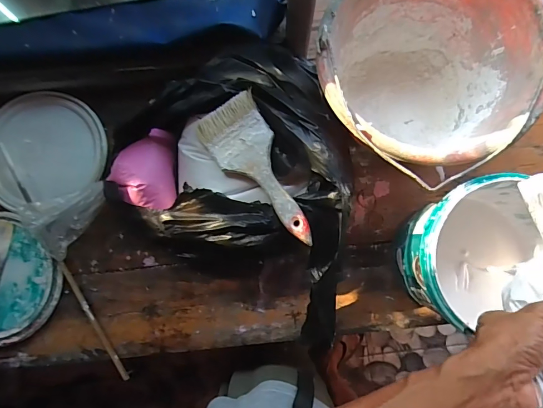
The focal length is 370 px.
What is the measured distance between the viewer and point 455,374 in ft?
0.845

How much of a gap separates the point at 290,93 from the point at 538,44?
269 millimetres

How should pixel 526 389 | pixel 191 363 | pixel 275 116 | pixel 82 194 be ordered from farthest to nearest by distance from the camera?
pixel 191 363, pixel 82 194, pixel 275 116, pixel 526 389

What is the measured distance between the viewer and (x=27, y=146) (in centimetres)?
54.1

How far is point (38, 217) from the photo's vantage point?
44.2cm

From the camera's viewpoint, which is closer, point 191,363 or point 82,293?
point 82,293

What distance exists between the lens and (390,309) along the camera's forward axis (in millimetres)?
514

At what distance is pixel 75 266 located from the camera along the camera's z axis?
52.9 centimetres

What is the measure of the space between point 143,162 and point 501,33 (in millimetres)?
458

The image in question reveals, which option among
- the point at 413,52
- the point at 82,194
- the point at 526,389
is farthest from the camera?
the point at 413,52

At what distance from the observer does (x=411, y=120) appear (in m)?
0.543

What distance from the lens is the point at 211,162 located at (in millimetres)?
456

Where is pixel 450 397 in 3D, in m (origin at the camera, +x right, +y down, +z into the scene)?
(0.121, 0.131, 0.253)

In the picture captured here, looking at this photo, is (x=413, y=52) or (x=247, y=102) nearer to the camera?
(x=247, y=102)

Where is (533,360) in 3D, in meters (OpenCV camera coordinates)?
(0.179, 0.107, 0.255)

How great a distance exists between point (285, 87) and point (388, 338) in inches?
40.85

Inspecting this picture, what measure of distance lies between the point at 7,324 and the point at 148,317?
18.6 cm

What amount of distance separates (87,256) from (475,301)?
516mm

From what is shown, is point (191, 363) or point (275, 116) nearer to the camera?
point (275, 116)

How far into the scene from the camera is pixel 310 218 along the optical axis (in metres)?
0.432

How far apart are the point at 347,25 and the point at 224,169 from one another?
0.227m

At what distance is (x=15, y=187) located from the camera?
0.531 metres

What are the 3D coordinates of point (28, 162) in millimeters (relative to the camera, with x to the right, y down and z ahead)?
(-351, -60, 539)
